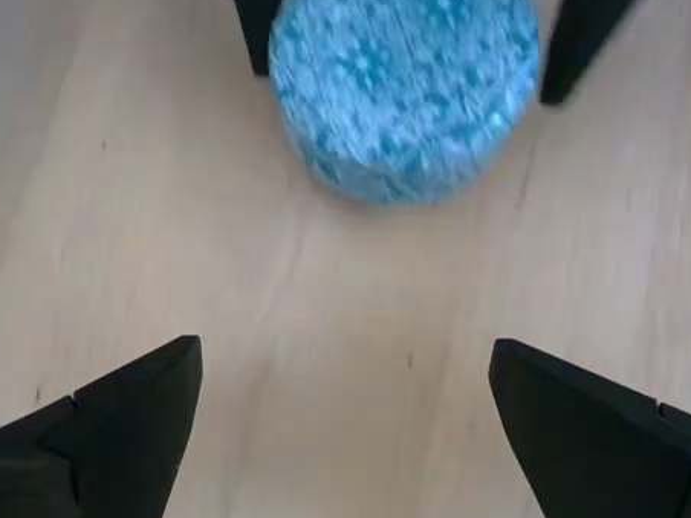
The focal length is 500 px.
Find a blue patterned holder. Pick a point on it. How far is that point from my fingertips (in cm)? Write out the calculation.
Where the fingertips would meet: at (343, 358), depth ≈ 11.0 cm
Blue patterned holder: at (404, 67), depth ≈ 11.5 cm
Ahead = object depth - fingertip depth = 11.5 - 11.0 = 0.5 cm
Right of the fingertips ≈ 1.5 cm
Down from the fingertips ≈ -6.7 cm
Distance = sqrt(ahead^2 + right^2 + down^2) = sqrt(0.5^2 + 1.5^2 + (-6.7)^2) = 6.9 cm
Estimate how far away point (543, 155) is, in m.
0.146
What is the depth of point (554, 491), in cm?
8.4
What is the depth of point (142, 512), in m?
0.079
